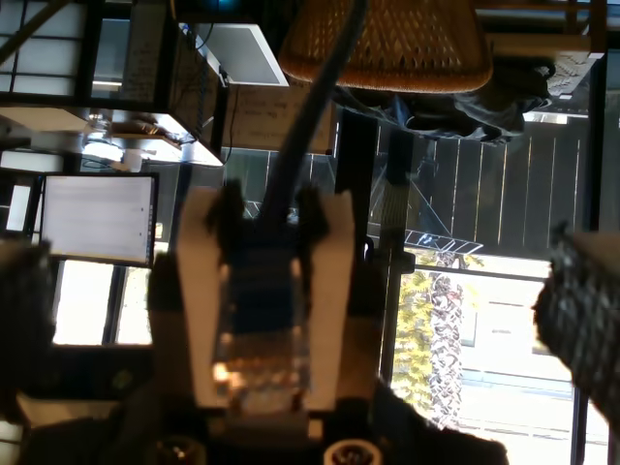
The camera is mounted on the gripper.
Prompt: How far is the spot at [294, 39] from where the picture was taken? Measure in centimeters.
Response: 141.5 centimeters

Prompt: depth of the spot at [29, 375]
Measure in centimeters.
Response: 11.9 centimeters

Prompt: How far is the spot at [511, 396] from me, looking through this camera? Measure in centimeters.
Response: 316.7 centimeters

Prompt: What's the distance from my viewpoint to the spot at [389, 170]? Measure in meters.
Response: 2.786 meters

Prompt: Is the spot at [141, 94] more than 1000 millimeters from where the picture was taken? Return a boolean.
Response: true

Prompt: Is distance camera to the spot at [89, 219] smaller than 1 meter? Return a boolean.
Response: false

